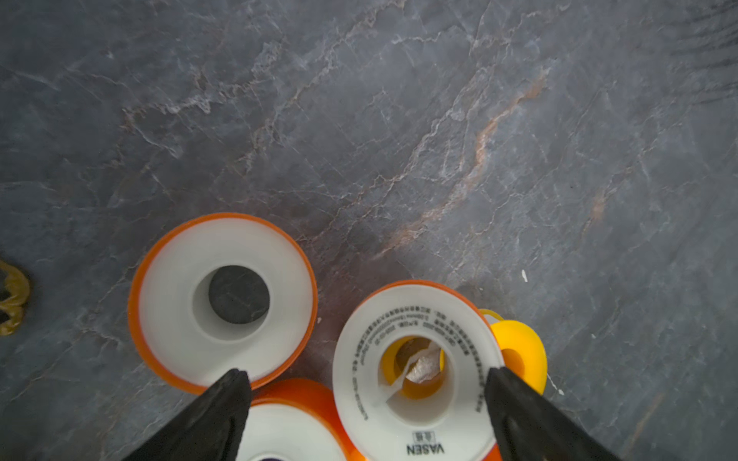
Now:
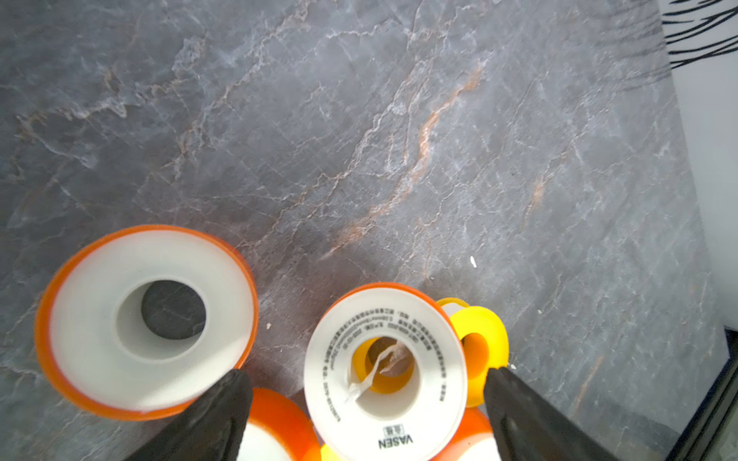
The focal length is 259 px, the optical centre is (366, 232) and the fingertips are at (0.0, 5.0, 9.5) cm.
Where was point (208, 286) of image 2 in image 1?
[273, 275]
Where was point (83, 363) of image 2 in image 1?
[163, 336]
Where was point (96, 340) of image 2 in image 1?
[175, 316]
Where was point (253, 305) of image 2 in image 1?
[312, 297]
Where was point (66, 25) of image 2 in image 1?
[168, 30]
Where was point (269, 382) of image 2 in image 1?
[315, 375]
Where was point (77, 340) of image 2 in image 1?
[160, 315]
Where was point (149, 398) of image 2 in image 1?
[211, 375]
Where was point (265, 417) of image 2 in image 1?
[317, 408]
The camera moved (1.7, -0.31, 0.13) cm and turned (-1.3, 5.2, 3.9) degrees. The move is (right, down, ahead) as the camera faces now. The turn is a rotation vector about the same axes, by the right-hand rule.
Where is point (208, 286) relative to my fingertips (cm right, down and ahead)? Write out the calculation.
Same point in image 1: (273, 275)
Lens distortion: small
With the camera's turn undone = (273, 275) rotated by (1.3, -5.2, -3.9) degrees = (249, 278)
Disparity in x = 249 - 208 = 41 px
Pixels from centre = 249 - 366 = -117 px
Depth = (focal length × move right - pixels from centre × move ahead) / disparity = (259 × 1.7 - (-117) × 0.13) / 41 = (440.3 - (-15.21)) / 41 = 455.51 / 41 = 11.1 cm
Right of the camera = (x - centre x) × depth / focal length = (208 - 366) × 11.1 / 259 = -6.8 cm
Down from the camera = (y - centre y) × depth / focal length = (286 - 232) × 11.1 / 259 = 2.3 cm
From the fingertips = (right, down, depth) - fingertips = (-6.8, 2.3, 11.1) - (0.0, 5.0, 9.5) = (-6.8, -2.7, 1.6) cm
If I closed now, would that point be between the fingertips? no
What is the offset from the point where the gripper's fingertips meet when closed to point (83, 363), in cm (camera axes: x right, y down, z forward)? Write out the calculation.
Same point in image 1: (163, 336)
Lens distortion: small
With the camera's turn undone = (163, 336) rotated by (1.3, -5.2, -3.9) degrees = (133, 352)
Disparity in x = 133 - 83 = 50 px
Pixels from centre = 133 - 366 = -233 px
Depth = (focal length × move right - pixels from centre × move ahead) / disparity = (259 × 1.7 - (-233) × 0.13) / 50 = (440.3 - (-30.29)) / 50 = 470.59 / 50 = 9.4 cm
Right of the camera ≈ -10.3 cm
Down from the camera ≈ 4.5 cm
From the fingertips = (right, down, depth) - fingertips = (-10.3, 4.5, 9.4) - (0.0, 5.0, 9.5) = (-10.3, -0.5, -0.1) cm
If I closed now, would that point be between the fingertips? no
